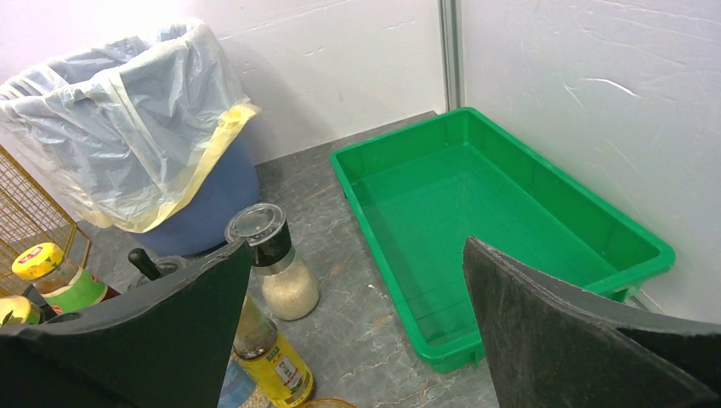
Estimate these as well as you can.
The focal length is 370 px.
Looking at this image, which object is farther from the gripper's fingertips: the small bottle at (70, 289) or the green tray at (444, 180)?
the green tray

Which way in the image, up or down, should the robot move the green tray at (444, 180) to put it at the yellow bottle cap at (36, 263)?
down

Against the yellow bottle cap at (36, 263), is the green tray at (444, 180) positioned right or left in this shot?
right

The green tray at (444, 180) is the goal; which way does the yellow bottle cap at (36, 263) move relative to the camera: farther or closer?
farther

